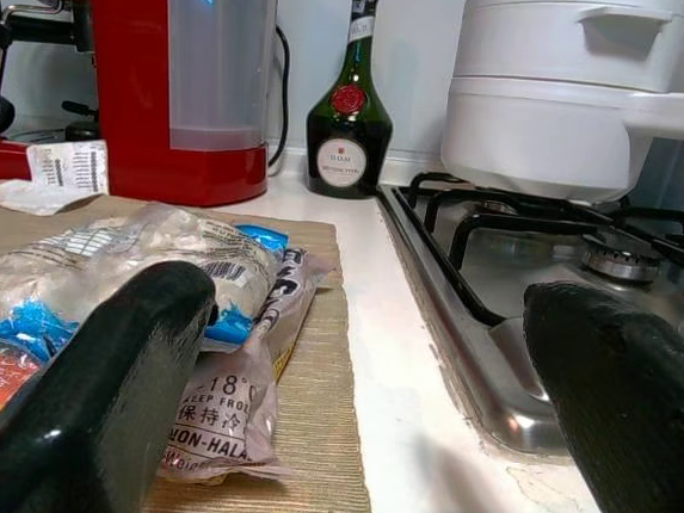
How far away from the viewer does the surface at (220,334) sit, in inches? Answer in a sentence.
Seen from the camera, the surface at (220,334) lies at a depth of 4.8 in.

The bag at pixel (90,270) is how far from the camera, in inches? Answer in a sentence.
The distance from the camera to the bag at pixel (90,270) comes out to 6.1 in.

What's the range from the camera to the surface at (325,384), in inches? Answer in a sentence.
The camera sees the surface at (325,384) at a depth of 7.3 in.

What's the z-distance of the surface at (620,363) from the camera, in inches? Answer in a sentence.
The surface at (620,363) has a depth from the camera of 2.9 in.

